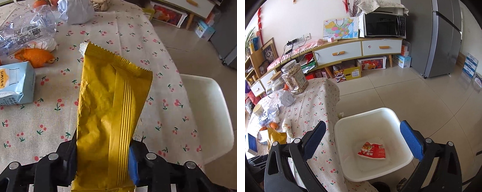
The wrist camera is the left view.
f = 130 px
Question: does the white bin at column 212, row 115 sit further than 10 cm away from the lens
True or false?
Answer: True

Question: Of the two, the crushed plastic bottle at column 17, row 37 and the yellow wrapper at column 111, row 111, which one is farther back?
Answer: The crushed plastic bottle

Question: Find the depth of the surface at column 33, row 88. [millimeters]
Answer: 165 mm

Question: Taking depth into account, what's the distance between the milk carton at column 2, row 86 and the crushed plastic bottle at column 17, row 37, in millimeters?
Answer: 71 mm

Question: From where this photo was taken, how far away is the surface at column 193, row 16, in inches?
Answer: 34.0 in

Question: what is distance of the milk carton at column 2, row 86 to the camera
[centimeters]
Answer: 13.2 cm

